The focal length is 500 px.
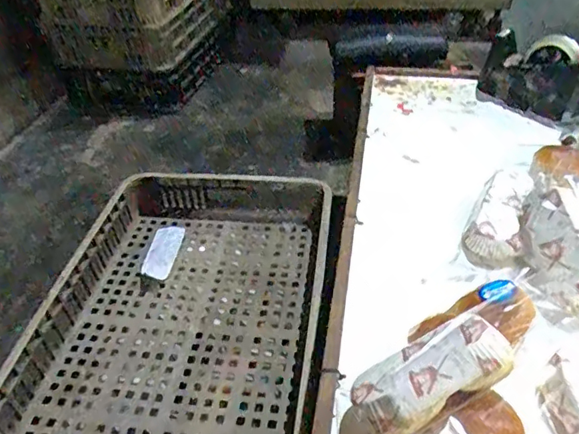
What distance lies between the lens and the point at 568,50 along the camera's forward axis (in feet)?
2.74

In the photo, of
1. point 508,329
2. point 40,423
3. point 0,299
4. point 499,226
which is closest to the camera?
point 508,329

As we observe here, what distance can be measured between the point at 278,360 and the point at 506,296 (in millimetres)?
369

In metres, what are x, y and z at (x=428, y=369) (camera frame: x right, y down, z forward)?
(0.120, 0.132, 0.435)

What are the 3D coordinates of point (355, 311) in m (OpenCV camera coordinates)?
(0.076, 0.108, 0.578)

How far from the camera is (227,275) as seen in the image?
2.967 feet

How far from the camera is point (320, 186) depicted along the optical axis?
0.95 metres

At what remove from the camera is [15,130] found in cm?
126.5

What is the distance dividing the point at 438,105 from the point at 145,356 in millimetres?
674

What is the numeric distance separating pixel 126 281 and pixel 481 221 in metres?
0.61

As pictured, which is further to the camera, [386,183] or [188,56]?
[188,56]

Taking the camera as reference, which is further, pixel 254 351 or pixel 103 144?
pixel 103 144

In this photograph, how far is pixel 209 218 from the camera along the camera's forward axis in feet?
3.28

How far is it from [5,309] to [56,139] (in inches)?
19.66

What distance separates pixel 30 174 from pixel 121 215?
2.136 feet

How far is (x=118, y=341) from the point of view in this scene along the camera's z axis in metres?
0.81

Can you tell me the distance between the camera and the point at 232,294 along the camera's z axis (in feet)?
2.87

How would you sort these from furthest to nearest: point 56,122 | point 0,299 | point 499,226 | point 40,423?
point 56,122, point 0,299, point 40,423, point 499,226

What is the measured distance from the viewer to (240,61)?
68.76 inches

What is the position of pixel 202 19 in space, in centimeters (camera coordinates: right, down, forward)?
(-26.2, -59.7, 151.7)

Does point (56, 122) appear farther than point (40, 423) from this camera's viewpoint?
Yes

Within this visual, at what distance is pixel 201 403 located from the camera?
0.71 meters

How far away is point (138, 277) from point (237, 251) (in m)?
0.18
